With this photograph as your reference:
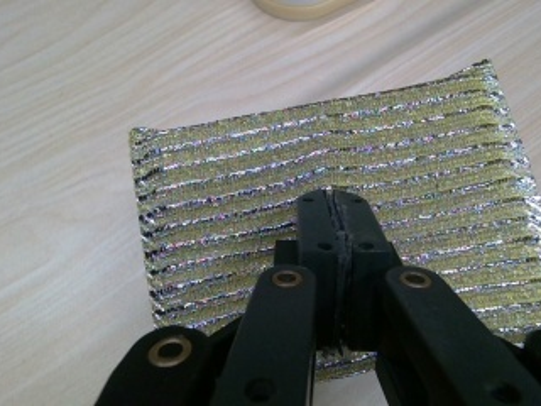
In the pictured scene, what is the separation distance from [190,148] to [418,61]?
0.154 metres

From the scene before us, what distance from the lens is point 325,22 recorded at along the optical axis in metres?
0.228

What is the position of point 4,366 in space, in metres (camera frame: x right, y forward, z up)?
(-0.113, 0.164, -0.070)

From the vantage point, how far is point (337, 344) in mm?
86

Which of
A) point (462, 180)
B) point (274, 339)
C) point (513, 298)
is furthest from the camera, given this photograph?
point (462, 180)

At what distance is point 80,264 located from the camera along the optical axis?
180mm

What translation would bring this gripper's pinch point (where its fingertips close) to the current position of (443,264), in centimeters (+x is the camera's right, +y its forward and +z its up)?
(3.8, 0.1, -1.2)

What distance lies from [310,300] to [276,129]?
0.289 feet

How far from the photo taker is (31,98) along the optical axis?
0.704 feet

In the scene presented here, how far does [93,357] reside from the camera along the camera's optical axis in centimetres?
16.4

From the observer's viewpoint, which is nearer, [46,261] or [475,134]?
[475,134]

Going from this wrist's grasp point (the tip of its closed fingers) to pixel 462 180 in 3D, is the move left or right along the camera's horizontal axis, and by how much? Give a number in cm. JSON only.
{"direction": "right", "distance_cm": 5.1}

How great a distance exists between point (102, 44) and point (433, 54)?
0.200m

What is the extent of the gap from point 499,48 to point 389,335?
22.4cm

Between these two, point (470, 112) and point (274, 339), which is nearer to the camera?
point (274, 339)

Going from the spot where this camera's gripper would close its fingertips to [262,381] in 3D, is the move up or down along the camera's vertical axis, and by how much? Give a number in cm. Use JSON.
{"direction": "down", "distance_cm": 1.7}

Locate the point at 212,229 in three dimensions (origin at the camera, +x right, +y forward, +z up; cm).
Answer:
(-2.0, 12.8, -0.9)

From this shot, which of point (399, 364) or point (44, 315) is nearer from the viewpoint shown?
point (399, 364)

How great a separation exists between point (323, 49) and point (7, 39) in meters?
0.190

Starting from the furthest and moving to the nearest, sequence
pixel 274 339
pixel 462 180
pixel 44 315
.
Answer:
pixel 44 315
pixel 462 180
pixel 274 339

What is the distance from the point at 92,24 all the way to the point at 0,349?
7.32 inches

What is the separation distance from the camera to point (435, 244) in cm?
11.8

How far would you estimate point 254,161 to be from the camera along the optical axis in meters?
0.137

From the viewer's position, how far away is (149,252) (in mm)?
127

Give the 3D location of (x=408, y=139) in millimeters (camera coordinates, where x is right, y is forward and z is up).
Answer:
(53, 136, 24)

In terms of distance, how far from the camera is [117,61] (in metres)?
0.222

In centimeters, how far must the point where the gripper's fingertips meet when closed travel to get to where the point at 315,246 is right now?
3.1
